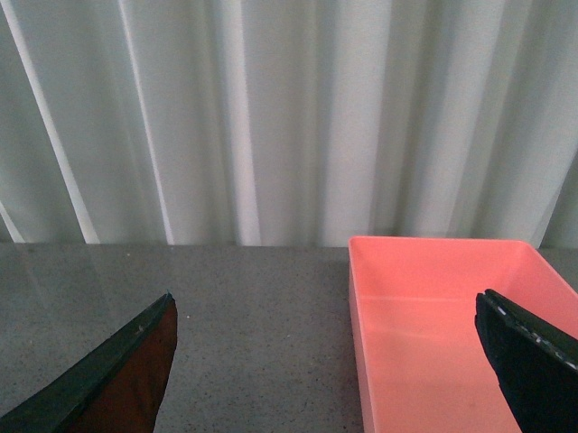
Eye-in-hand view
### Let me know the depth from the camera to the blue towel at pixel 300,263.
Blue towel not found.

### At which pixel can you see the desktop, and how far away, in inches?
236,308, 20.8 in

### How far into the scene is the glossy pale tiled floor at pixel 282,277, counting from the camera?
Not visible.

